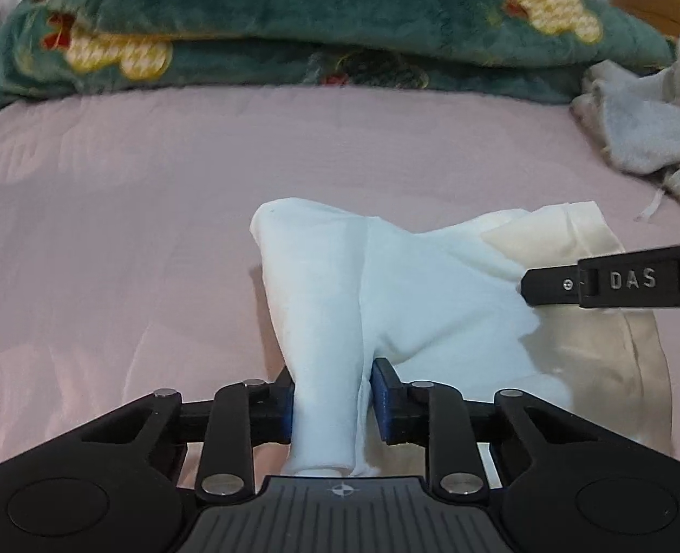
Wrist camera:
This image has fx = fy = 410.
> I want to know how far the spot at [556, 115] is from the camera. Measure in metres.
0.631 metres.
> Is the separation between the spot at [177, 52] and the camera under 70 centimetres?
Yes.
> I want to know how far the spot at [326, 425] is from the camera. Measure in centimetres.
11.8 centimetres.
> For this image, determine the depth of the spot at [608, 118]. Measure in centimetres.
49.1 centimetres.
